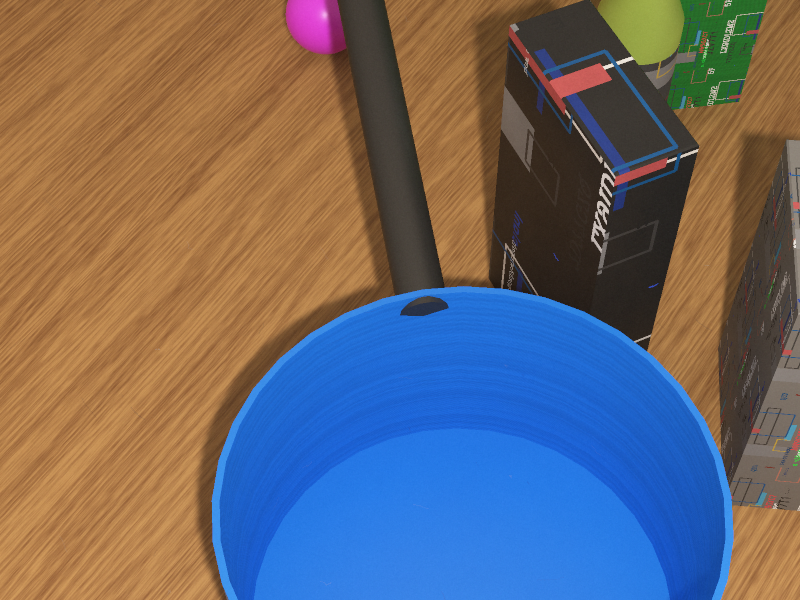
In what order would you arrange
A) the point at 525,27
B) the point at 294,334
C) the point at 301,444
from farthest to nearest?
the point at 294,334
the point at 301,444
the point at 525,27

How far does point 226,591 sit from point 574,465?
0.21 meters

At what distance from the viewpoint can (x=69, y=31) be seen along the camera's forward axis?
868 millimetres

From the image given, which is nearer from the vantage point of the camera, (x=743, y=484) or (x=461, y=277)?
(x=743, y=484)

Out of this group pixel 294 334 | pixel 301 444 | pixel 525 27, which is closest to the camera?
pixel 525 27

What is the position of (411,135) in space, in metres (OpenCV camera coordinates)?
(0.005, -0.074, 0.660)

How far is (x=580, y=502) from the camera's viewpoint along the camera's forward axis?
68.9 centimetres

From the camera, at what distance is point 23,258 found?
2.541 ft

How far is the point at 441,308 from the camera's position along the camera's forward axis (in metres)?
0.63

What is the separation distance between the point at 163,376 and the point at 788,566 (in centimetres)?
31.3

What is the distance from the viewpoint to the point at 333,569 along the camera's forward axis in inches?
26.38

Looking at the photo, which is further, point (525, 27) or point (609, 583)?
point (609, 583)

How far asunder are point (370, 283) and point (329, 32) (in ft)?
0.51

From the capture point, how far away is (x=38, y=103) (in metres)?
0.84

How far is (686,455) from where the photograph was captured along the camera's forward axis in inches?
23.90

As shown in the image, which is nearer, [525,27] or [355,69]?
[525,27]

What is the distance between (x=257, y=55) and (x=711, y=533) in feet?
1.36

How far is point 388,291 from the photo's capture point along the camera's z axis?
2.501ft

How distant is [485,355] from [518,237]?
70 millimetres

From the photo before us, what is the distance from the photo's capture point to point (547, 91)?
60.3 cm

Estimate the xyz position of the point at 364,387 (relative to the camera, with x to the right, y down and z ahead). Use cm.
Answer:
(-1.6, 3.9, 66.2)

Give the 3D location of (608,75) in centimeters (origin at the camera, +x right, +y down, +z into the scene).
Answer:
(8.5, -9.1, 59.8)

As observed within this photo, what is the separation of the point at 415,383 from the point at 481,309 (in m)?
0.06
